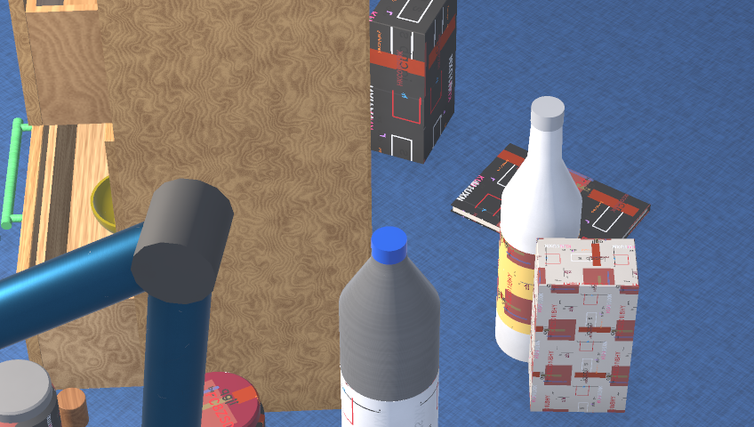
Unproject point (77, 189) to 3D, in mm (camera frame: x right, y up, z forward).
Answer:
(-320, 26, 2215)

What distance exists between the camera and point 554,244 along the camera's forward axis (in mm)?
1925

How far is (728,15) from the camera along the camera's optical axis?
2455 mm

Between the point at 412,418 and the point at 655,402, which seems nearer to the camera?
the point at 412,418

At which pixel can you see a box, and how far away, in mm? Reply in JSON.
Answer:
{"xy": [582, 324], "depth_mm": 1921}

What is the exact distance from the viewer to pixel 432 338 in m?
1.787

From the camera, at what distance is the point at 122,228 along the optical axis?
186.4cm

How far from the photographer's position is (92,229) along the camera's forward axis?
7.119 ft

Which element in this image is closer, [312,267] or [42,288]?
[42,288]

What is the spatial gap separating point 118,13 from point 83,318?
0.386m

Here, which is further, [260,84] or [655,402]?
[655,402]

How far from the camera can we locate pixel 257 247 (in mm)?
1856

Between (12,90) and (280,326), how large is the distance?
1.962ft

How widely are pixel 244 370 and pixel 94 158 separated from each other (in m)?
0.395

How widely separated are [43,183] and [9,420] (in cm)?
28.4

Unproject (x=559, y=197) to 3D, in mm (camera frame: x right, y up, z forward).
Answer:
(169, 15, 1920)

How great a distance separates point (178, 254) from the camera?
4.102 ft

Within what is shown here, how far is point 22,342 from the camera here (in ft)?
6.822
